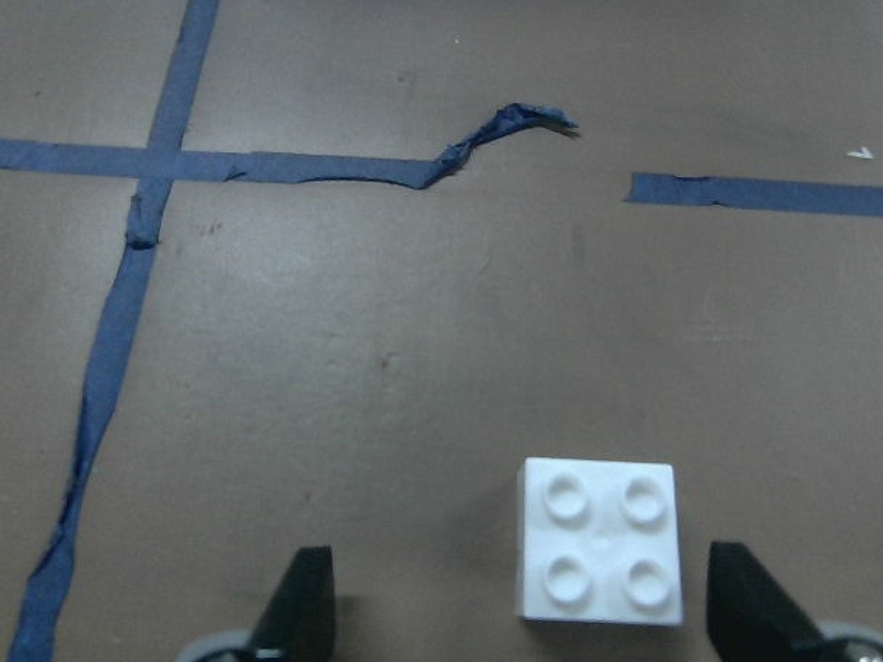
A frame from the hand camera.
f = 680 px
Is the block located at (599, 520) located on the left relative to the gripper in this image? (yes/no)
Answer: No.
